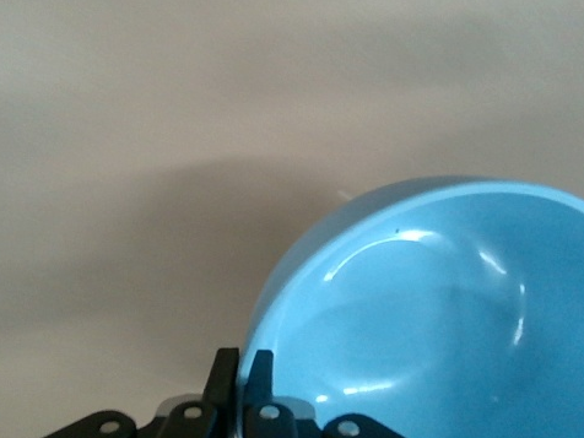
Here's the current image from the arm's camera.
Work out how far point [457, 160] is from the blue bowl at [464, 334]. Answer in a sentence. My estimate is 0.104 m.
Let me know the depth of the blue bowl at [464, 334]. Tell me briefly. About 0.199 m.
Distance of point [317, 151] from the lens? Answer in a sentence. Point [317, 151] sits about 0.247 m away.
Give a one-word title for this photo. Bowl
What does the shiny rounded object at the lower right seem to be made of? It seems to be made of smooth, glossy plastic.
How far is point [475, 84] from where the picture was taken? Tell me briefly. Roughly 0.251 m from the viewpoint.
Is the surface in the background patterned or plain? Plain, with soft shadows
